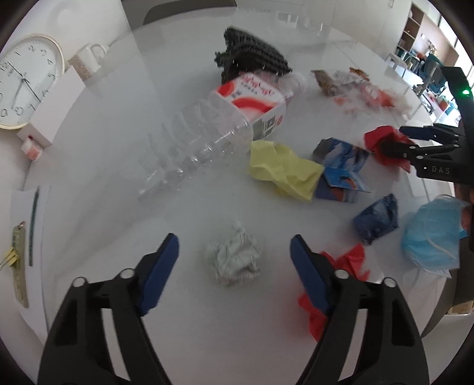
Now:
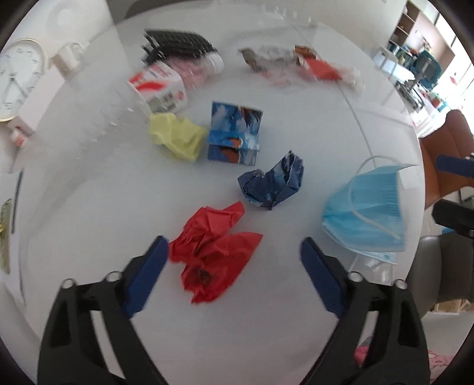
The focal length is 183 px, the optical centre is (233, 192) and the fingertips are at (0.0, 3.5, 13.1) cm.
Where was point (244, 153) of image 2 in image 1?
[349, 191]
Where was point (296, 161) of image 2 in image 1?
[394, 201]
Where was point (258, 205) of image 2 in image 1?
[365, 243]
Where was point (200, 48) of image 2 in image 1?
[282, 63]
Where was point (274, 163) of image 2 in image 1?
[371, 201]
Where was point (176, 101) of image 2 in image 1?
[274, 126]
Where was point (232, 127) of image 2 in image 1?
[340, 165]
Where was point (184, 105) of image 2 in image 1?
[274, 130]
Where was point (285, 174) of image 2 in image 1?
[389, 214]
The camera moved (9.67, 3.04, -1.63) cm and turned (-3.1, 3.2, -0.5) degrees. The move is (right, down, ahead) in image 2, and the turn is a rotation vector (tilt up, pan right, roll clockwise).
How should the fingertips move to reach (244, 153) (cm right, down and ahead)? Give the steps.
In image 1: (349, 191)
Lens distortion: too large to triangulate
Depth ≈ 16.9 cm
Right of the camera = (x - centre x) * depth / focal length = (244 - 233) * 16.9 / 183 = 1.0 cm
Down from the camera = (y - centre y) * depth / focal length = (153 - 192) * 16.9 / 183 = -3.6 cm
From the fingertips = (right, down, depth) - fingertips = (1.0, -3.6, 16.9) - (0.0, 3.5, 13.1) = (1.0, -7.1, 3.8) cm
Between the fingers? no
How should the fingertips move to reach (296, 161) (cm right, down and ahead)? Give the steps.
In image 1: (394, 201)
Lens distortion: too large to triangulate
Depth ≈ 15.3 cm
Right of the camera ≈ 5.5 cm
Down from the camera ≈ -2.7 cm
From the fingertips = (right, down, depth) - fingertips = (5.5, -2.7, 15.3) - (0.0, 3.5, 13.1) = (5.5, -6.2, 2.2) cm
Between the fingers? no
